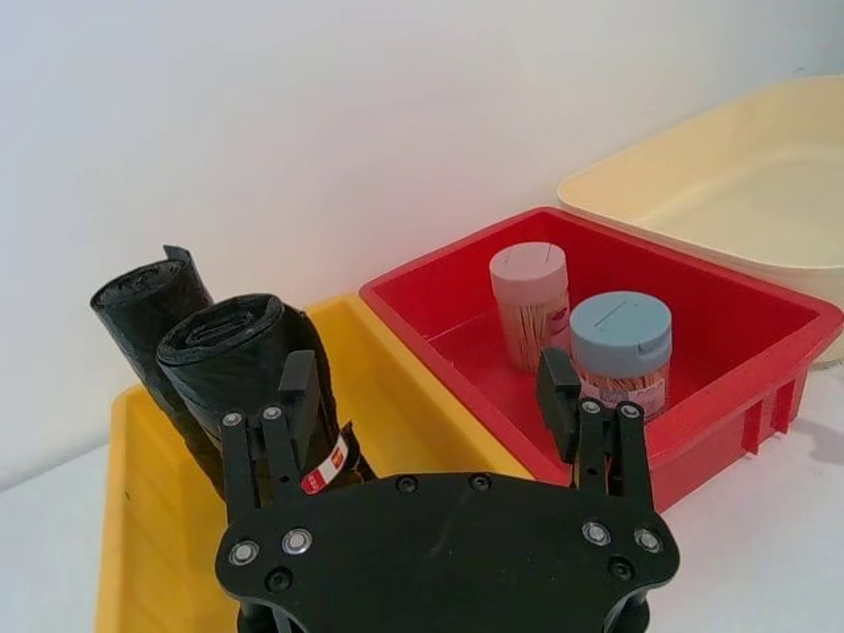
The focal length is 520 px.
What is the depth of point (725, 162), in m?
0.538
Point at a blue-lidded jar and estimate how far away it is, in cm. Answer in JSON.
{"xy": [620, 348], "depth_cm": 24.8}
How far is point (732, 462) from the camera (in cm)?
27.0
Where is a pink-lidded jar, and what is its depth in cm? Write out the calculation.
Pixel: (530, 303)
Edges: (499, 312), (568, 302)
Size in the image = sqrt((568 - 499)^2 + (312 - 302)^2) = 70 px
Actual size ≈ 4.5 cm
Depth = focal length * actual size / size in the image = 520 * 4.5 / 70 = 33.4 cm
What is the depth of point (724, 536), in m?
0.241
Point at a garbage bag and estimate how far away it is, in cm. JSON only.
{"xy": [231, 348], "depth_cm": 17.4}
